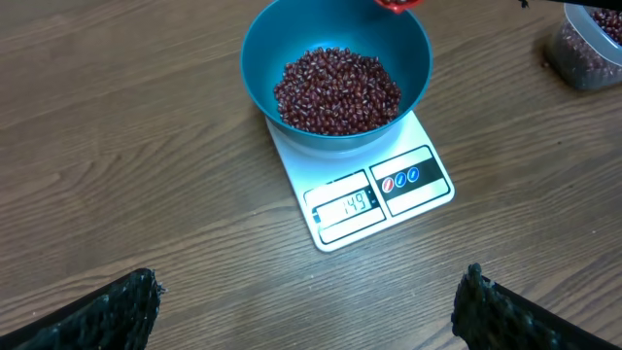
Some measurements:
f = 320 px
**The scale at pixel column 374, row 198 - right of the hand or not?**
yes

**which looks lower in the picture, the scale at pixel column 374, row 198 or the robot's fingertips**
the robot's fingertips

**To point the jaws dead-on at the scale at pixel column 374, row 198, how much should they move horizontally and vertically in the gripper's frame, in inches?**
2.5 inches to the right, 3.5 inches down

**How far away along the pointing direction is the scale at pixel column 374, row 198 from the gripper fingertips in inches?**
about 8.0 inches

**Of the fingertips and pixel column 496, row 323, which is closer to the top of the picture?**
the fingertips

